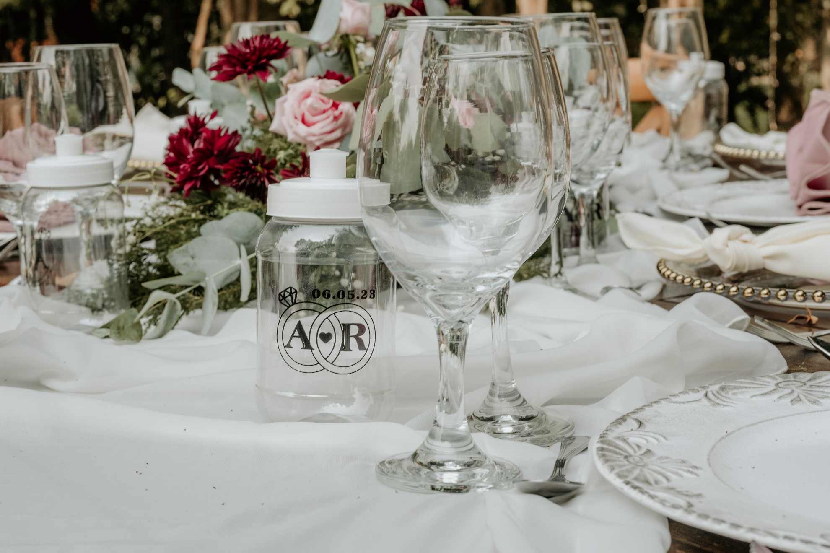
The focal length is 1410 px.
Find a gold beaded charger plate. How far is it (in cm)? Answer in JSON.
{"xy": [751, 154], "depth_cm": 174.2}
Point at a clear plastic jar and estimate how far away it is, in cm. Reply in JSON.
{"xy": [323, 310], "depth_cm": 73.4}
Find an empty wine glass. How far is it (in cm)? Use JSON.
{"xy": [454, 200], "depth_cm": 63.5}
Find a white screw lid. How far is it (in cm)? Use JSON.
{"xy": [318, 192], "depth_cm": 73.3}
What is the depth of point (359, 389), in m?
0.749
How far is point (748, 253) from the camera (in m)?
0.959
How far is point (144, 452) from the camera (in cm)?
71.4
